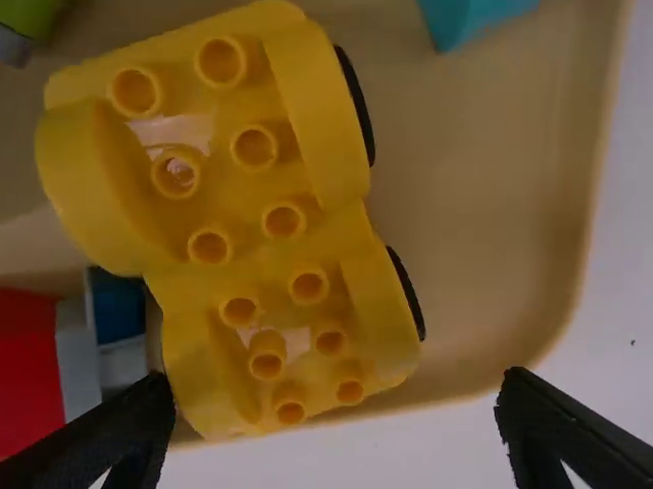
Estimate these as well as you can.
Prompt: Vertically, in the tool's frame, how far is it from the tool tip's line to the teal block @ (469, 17)? Answer in a sentence.
Response: In the eye-in-hand camera, the up/down gap between the gripper's aim and the teal block @ (469, 17) is 3.1 in up.

Prompt: Are my fingertips within 5 in of the red block @ (28, 368)? Write 1 for yes and 0 for no.
Response: 1

Prompt: Is the teal block @ (469, 17) left or right of the robot hand? Answer in a sentence.
Response: To grasp the teal block @ (469, 17), the jaws have to slide right.

